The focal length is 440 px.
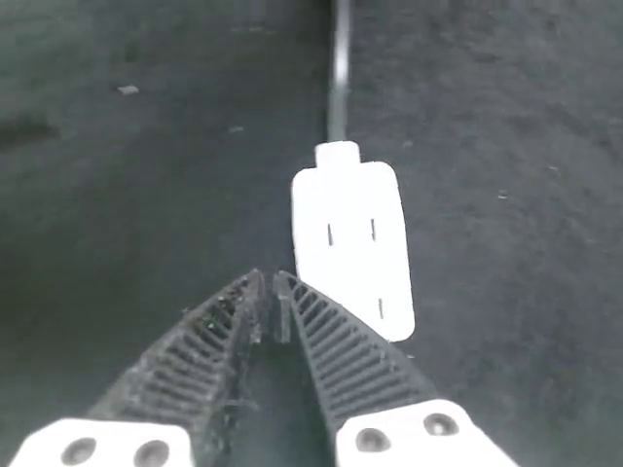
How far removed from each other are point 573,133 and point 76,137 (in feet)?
0.502

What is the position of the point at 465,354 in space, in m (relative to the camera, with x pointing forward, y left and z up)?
(0.139, -0.050, -0.040)

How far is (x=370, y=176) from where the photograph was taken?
134mm

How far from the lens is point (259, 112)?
134 millimetres

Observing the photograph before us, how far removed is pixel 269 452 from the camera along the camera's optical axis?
0.440 ft

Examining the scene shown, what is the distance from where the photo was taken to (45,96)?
12.8cm

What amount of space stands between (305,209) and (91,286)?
6.7 cm

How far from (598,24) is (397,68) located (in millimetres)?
69

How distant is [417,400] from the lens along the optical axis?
0.085m

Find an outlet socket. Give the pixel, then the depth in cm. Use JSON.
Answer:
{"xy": [350, 244], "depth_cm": 13.3}

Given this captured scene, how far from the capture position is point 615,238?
143 millimetres

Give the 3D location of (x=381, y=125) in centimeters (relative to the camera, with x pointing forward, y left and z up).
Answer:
(13.6, -2.3, 3.1)

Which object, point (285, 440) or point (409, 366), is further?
point (285, 440)

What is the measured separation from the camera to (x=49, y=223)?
0.423ft

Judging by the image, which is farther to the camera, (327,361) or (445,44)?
(445,44)

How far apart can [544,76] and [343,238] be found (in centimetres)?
8.3

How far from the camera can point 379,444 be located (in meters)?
0.077
